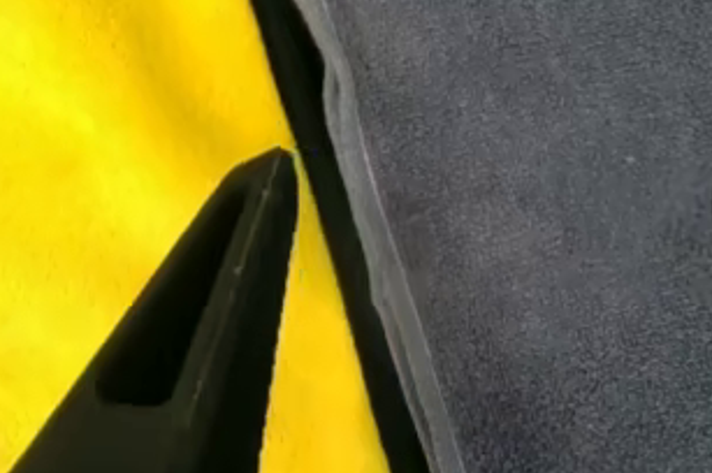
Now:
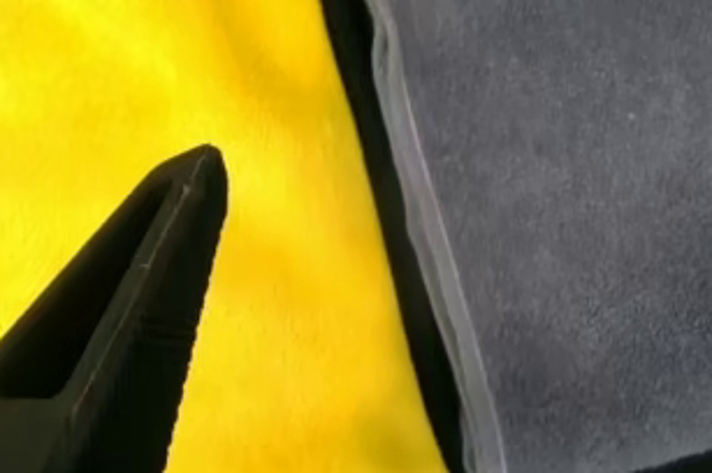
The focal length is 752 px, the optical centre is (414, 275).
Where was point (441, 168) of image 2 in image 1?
[408, 228]
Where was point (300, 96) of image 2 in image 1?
[242, 147]
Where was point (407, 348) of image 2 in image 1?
[377, 435]
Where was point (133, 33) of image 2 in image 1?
[43, 81]
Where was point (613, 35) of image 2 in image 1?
[606, 65]
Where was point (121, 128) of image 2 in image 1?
[35, 193]
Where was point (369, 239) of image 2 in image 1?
[329, 311]
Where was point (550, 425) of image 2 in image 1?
out of view
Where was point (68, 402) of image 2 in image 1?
on the gripper
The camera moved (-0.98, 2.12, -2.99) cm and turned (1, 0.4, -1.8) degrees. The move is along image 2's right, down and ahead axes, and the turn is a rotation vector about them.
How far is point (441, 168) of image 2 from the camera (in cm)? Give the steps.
In image 1: (408, 228)
Lens distortion: small
Corrected for the turn = (408, 228) rotated by (-1, -0.4, 1.8) degrees = (404, 241)
Parallax in y = 241 − 168 = 73 px
Pixels from centre = 241 − 275 = -34 px
Depth = (focal length × move down − pixels from centre × move ahead) / parallax = (752 × 2.12 − (-34) × (-2.99)) / 73 = (1594.24 − 101.66) / 73 = 1492.58 / 73 = 20.4 cm
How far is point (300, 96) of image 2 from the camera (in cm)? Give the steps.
In image 1: (242, 147)
Lens distortion: small
Corrected for the turn = (242, 147) rotated by (-1, -0.4, 1.8) degrees = (241, 155)
Parallax in x = 241 − 300 = -59 px
Pixels from centre = 241 − 414 = -173 px
Depth = (focal length × move right − pixels from centre × move ahead) / parallax = (752 × (-0.98) − (-173) × (-2.99)) / (-59) = (-736.96 − 517.27) / (-59) = -1254.23 / (-59) = 21.3 cm
